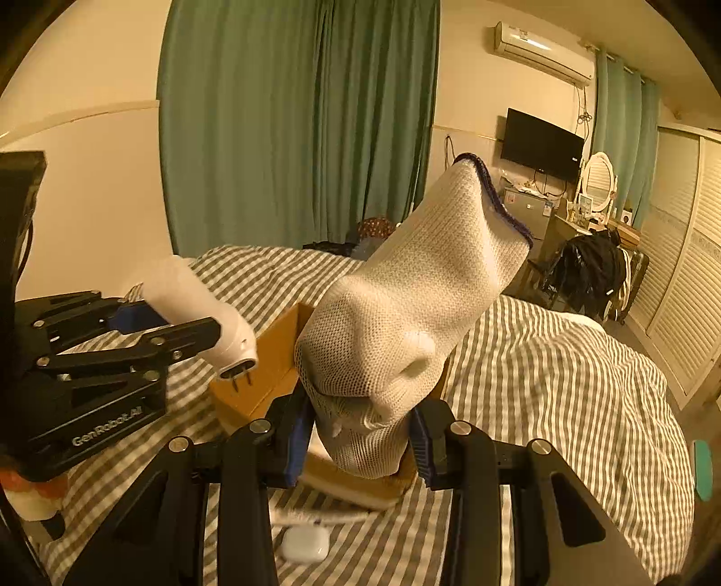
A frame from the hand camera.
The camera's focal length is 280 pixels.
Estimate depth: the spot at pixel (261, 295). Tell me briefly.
Estimated at 48.5 centimetres.
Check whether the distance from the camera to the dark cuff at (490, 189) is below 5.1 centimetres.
no
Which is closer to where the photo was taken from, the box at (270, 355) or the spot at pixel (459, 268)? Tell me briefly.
The spot at pixel (459, 268) is nearer.
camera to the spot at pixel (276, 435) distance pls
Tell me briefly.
About 7.2 centimetres.
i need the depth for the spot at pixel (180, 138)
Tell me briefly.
It's 70.9 centimetres away.
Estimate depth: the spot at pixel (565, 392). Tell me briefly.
Maybe 32.4 centimetres.
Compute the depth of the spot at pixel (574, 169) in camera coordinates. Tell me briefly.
156.1 centimetres from the camera.
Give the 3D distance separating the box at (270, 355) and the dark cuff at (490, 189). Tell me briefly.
~33.0 centimetres
